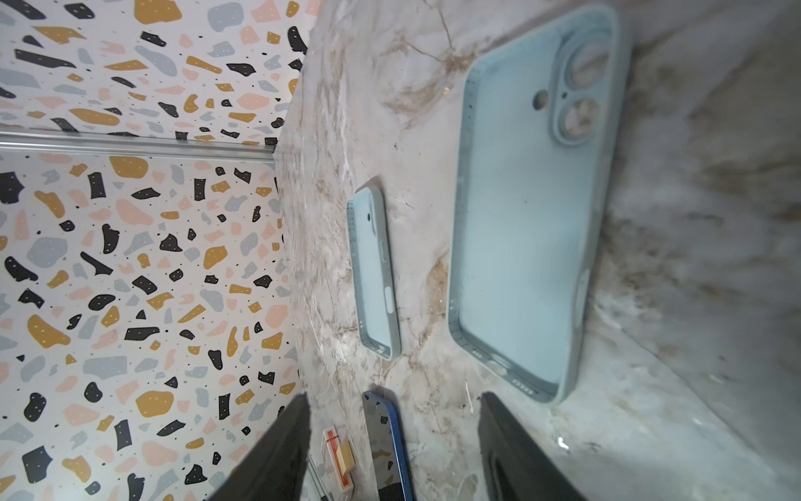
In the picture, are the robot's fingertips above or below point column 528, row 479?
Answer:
Above.
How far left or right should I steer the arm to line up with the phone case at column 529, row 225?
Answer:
2.5 inches to the right.
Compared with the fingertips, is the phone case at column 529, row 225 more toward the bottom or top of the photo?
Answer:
Top.
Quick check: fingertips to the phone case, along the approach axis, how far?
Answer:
2.4 inches.
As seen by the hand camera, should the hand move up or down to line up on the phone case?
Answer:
Up.
